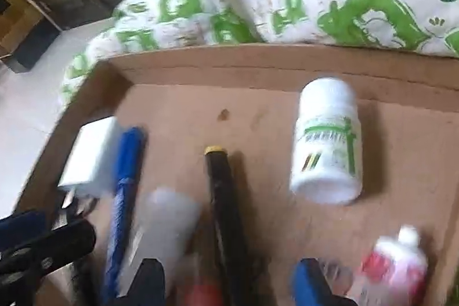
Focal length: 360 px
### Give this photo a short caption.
Small everyday items in a shallow tray

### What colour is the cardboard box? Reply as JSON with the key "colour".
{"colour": "brown"}

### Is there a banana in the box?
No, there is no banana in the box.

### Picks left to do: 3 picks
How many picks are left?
3 picks

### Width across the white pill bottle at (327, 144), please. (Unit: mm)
35

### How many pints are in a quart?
2 pints

